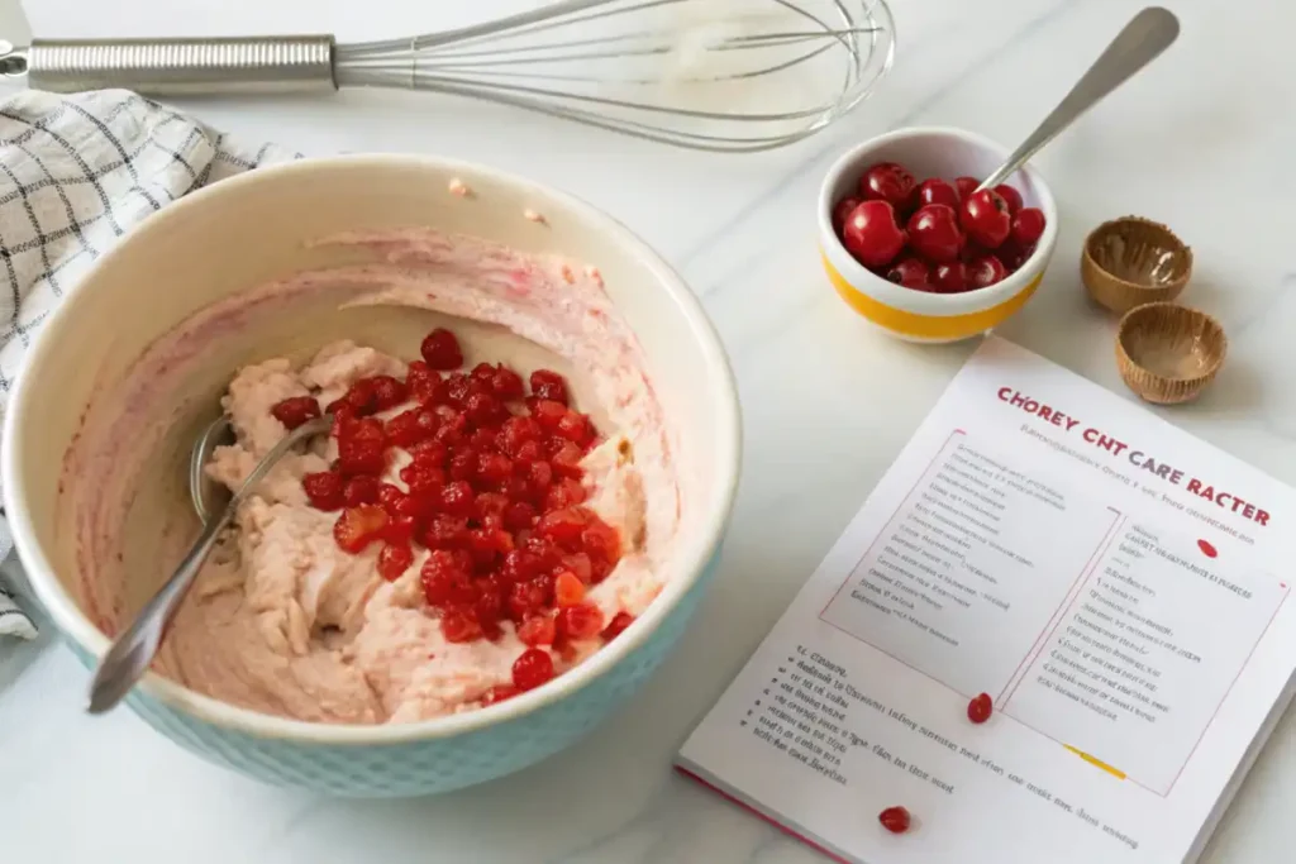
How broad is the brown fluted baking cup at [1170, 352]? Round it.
4cm.
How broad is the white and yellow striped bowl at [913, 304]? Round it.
10cm.
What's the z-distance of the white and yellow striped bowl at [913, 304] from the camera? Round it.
76cm.
